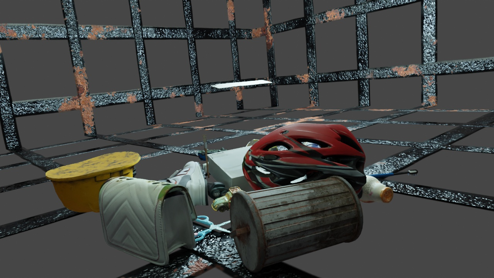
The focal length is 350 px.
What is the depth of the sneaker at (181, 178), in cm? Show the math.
Edge pixels: (159, 180), (206, 180)
Physical size across the view: about 13.0 cm
Size in pixels = 206 - 159 = 47 px
Depth = focal length * physical size / size in pixels = 350 * 13.0 / 47 = 96.8 cm
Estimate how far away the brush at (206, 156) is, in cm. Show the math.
Edge pixels: (204, 135), (208, 177)
Physical size across the view: about 14.0 cm
Size in pixels = sqrt((208 - 204)^2 + (177 - 135)^2) = 42 px
Depth = focal length * physical size / size in pixels = 350 * 14.0 / 42 = 116.7 cm
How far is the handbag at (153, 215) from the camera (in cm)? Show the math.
Edge pixels: (100, 215), (196, 215)
Physical size across the view: about 18.9 cm
Size in pixels = 196 - 100 = 96 px
Depth = focal length * physical size / size in pixels = 350 * 18.9 / 96 = 68.9 cm
